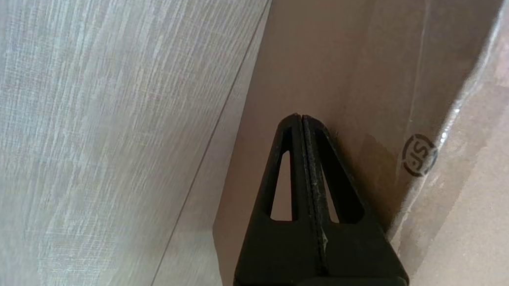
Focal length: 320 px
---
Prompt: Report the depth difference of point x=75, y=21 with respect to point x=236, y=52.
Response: around -3.9cm

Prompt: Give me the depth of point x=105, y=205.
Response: around 26.7cm

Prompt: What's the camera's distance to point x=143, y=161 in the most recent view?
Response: around 25.5cm

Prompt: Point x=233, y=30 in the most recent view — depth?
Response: around 21.7cm

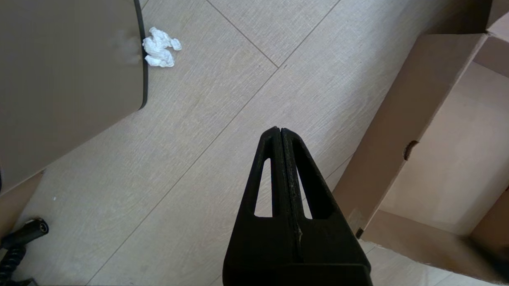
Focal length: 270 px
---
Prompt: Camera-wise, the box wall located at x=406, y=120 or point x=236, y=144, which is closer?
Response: the box wall located at x=406, y=120

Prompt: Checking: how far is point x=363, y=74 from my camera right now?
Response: around 44.4cm

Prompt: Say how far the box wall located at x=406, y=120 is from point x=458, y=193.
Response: around 26.8cm

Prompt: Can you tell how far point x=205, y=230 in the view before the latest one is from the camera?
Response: around 32.4cm

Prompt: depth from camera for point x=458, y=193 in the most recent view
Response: around 52.6cm

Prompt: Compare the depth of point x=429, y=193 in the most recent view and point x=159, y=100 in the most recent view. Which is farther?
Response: point x=429, y=193 in the most recent view

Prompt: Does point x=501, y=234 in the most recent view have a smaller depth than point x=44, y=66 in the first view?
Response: no

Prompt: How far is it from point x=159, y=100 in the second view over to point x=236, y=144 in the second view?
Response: around 14.9cm

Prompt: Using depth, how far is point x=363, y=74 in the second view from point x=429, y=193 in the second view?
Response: around 28.1cm

